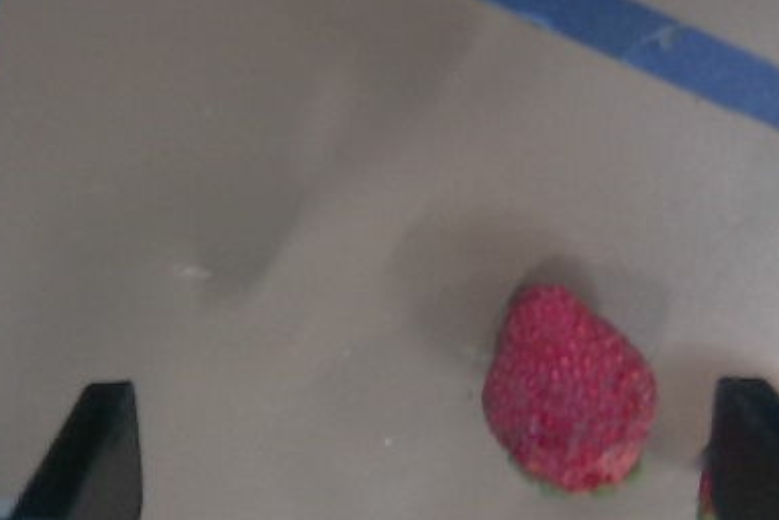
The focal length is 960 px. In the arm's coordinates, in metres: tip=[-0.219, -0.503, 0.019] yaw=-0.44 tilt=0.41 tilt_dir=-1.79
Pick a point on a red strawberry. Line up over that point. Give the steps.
Red strawberry: pixel (569, 392)
Where the gripper would land: (401, 303)
Gap right in the picture ≈ 0.027 m
Gap up in the picture ≈ -0.005 m
Picture right, in the arm's axes = (cos(yaw), sin(yaw)) = (cos(-0.44), sin(-0.44)) = (0.905, -0.426)
Picture up, in the arm's axes = (-sin(yaw), cos(yaw)) = (0.426, 0.905)
Move = gap right · picture right + gap up · picture up = 0.027 · (0.905, -0.426) + (-0.005) · (0.426, 0.905) = (0.022, -0.016) m
Target = tip + move = (-0.219, -0.503) + (0.022, -0.016) = (-0.197, -0.519) m
Length of the move = √(0.022² + (-0.016)²) = 0.027 m
Already lined up (within 0.02 m)? 0.027 ≥ 0.02, so no
